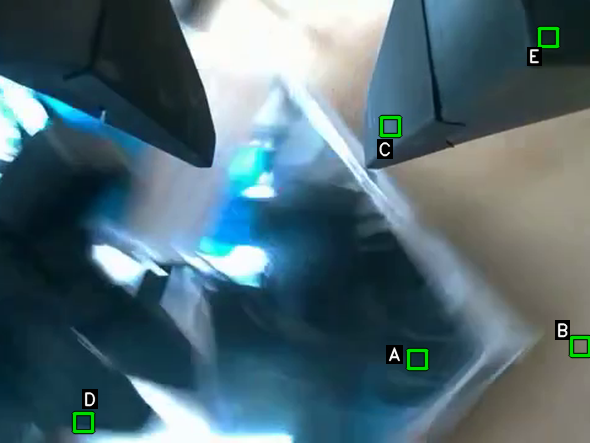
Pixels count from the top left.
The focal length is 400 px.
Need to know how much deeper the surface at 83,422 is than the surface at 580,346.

about 6.0 centimeters

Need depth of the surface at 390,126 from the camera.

about 7.9 centimeters

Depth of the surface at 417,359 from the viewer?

about 10.2 centimeters

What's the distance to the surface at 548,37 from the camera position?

about 3.3 centimeters

